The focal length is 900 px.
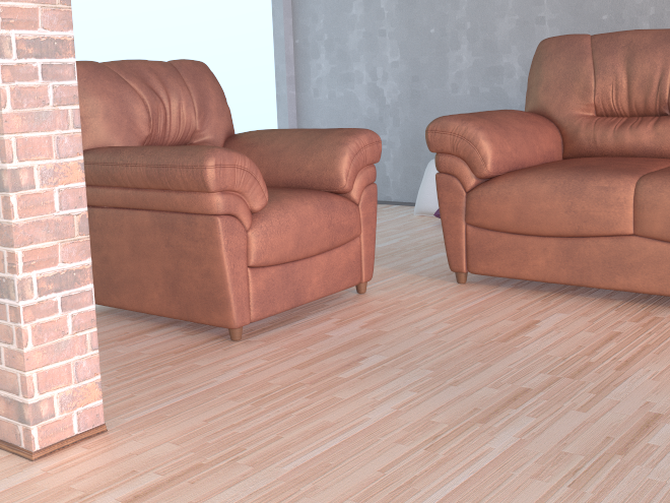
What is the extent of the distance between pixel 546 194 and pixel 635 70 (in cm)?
85

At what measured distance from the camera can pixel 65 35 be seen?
1987 mm

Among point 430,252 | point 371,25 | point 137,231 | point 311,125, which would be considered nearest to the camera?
point 137,231

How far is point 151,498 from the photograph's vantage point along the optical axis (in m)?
1.83

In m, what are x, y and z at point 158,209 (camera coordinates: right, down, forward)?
(-0.56, -0.13, 2.87)

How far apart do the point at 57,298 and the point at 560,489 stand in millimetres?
1155

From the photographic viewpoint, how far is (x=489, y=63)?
5161mm

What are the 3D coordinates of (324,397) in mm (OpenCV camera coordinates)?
(-28, 377, 2355)

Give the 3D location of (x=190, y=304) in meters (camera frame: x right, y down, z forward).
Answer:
(-0.47, 0.17, 2.92)

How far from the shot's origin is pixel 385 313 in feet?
10.3

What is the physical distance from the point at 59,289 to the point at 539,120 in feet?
7.91

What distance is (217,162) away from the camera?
2.69 metres

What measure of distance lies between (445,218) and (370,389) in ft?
4.08

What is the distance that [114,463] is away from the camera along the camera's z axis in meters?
1.99

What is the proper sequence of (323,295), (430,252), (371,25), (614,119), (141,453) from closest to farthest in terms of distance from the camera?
1. (141,453)
2. (323,295)
3. (614,119)
4. (430,252)
5. (371,25)

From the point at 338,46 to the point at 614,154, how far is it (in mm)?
2574

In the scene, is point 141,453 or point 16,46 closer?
point 16,46

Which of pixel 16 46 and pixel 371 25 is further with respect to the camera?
pixel 371 25

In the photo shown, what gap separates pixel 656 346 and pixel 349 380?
36.4 inches

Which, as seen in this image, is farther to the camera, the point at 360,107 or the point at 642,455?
the point at 360,107

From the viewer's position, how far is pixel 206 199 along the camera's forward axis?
2728 millimetres

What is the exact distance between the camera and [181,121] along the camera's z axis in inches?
136

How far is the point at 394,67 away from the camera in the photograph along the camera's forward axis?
5.56m
